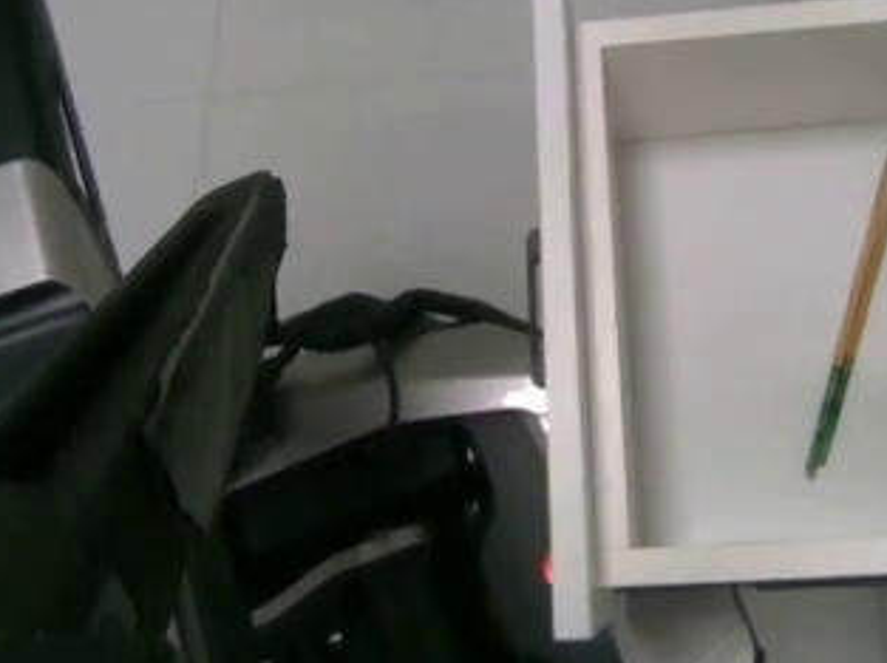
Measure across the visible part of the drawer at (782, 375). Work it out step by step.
Actual span ≈ 32.3 cm
Edges: (731, 10), (811, 579)
Span in the image = √((811 − 731)² + (579 − 10)²) = 575 px
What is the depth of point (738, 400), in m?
0.625
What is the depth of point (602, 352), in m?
0.511
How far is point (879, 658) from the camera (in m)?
0.908
